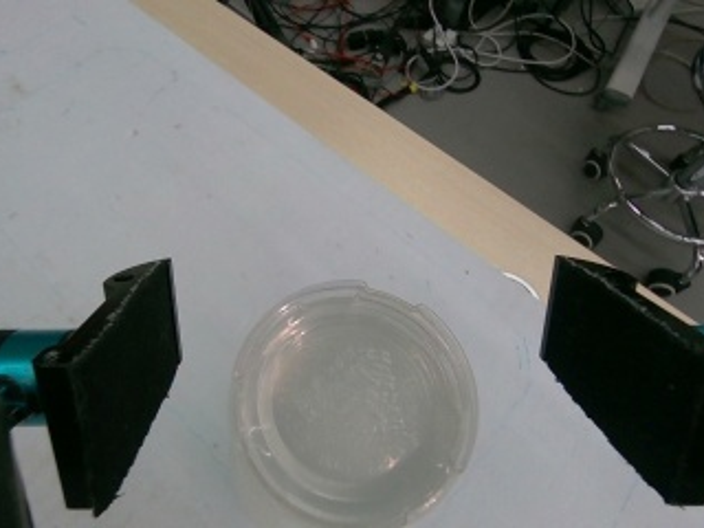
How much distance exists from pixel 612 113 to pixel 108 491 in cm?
154.1

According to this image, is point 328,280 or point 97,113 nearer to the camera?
point 328,280

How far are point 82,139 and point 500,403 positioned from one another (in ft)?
1.109

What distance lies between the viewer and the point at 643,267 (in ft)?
3.628

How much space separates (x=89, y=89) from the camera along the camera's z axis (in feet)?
1.183

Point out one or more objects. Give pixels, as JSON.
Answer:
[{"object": "clear cup", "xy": [355, 399]}]

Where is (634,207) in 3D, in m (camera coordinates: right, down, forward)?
(0.595, -0.119, 1.065)

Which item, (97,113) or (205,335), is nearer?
(205,335)

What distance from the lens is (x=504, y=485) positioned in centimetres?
26.3

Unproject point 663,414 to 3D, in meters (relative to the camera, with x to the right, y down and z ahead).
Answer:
(0.047, 0.023, 0.076)

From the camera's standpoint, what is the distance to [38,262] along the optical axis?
0.289m

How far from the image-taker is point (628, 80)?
130.3 centimetres

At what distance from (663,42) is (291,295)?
1.686m

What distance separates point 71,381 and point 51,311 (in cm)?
25.9

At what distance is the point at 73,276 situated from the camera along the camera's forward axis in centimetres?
28.8

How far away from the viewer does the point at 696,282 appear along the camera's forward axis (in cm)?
110.8

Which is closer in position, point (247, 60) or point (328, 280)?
point (328, 280)

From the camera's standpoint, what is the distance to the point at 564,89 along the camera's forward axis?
1.374 m
